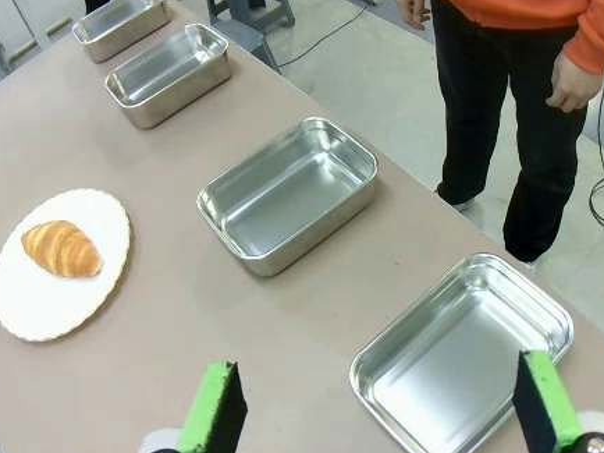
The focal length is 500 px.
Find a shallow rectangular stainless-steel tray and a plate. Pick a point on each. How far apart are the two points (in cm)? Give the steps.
Shallow rectangular stainless-steel tray: at (437, 377), depth: about 45.3 cm
Plate: at (41, 304), depth: about 53.3 cm
Difference across the image: about 46.7 cm
Depth difference = 53.3 - 45.3 = 8.0 cm
Distance = sqrt(difference across the image^2 + depth difference^2) = sqrt(46.7^2 + 8.0^2) = 47.4 cm
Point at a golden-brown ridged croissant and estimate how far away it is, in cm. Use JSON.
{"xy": [56, 244], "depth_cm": 54.6}
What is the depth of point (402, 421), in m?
0.433
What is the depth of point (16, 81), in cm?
84.4
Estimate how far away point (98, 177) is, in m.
0.652
